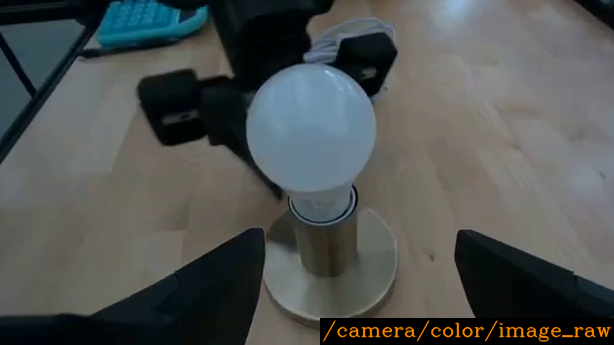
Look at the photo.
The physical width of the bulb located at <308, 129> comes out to 54 mm.
